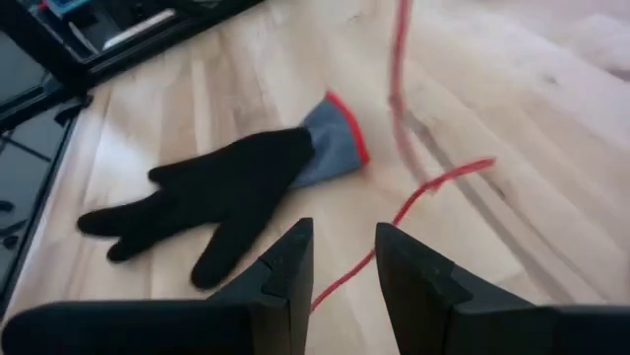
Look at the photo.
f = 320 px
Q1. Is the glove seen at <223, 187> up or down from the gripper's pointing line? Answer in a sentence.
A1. In gripper coordinates, pointing straight at the glove seen at <223, 187> requires the gripper to move down.

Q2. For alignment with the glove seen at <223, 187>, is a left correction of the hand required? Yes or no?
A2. Yes.

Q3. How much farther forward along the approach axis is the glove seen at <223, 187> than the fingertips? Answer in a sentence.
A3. Along the gripper's pointing direction, the glove seen at <223, 187> lies ahead of the fingertips by 0.136 m.

